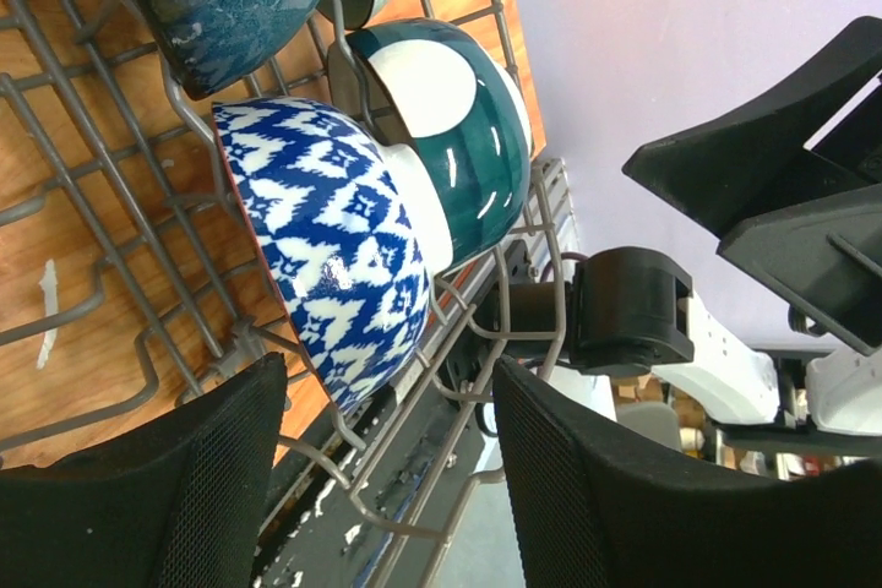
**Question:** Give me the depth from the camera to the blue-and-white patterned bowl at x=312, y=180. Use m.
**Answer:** Close to 0.139 metres.

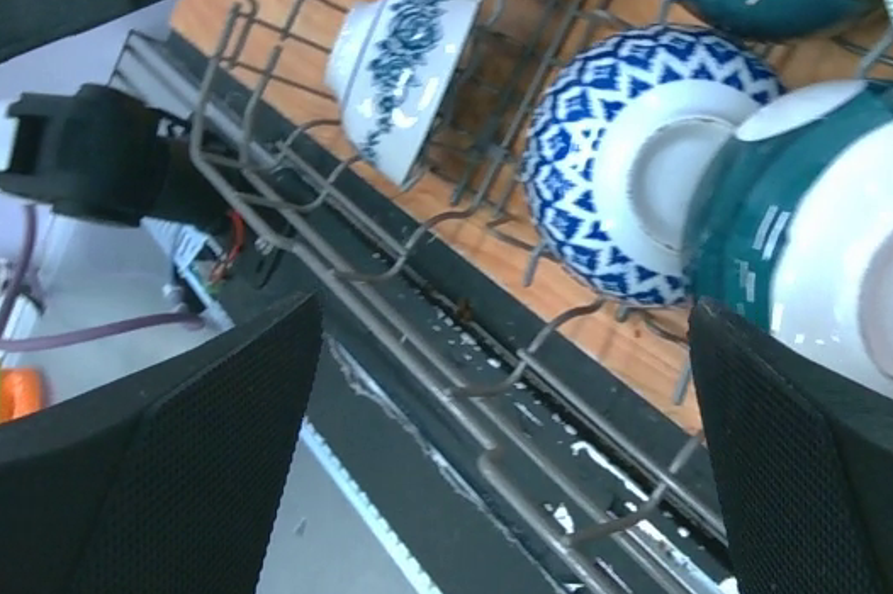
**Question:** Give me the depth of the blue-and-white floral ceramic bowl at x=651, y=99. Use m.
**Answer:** Close to 0.251 metres.

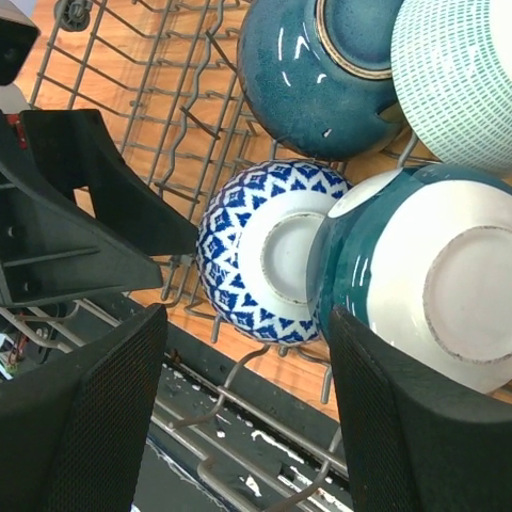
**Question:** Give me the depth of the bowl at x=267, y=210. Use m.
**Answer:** Close to 0.241 metres.

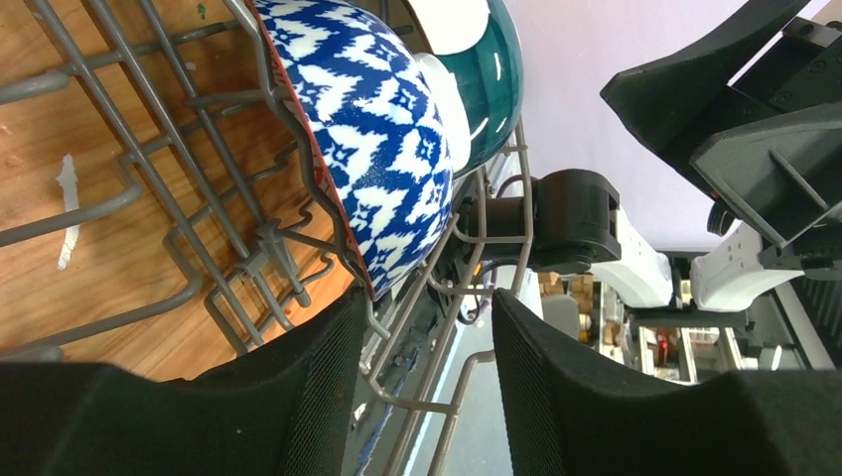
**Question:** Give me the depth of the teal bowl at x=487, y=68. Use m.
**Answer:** Close to 0.171 metres.

